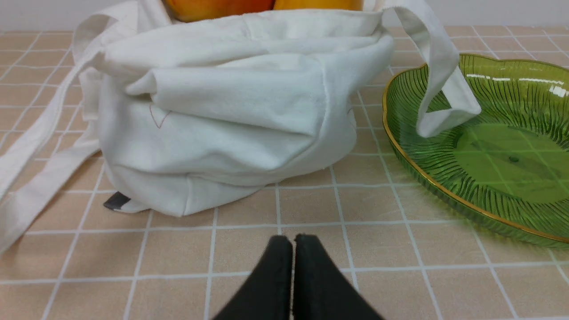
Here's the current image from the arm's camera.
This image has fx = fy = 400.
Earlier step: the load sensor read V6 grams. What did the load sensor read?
The load sensor read V6 grams.
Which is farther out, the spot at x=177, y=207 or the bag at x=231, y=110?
The spot at x=177, y=207
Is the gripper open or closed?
The gripper looks closed, with its tips together.
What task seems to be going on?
The robot seems to be handling a white cloth bag of orange, rounded items, perhaps to pack or unpack it.
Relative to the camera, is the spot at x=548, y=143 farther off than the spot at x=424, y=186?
Yes
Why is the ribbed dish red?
The ribbed dish isn't red; it is green.
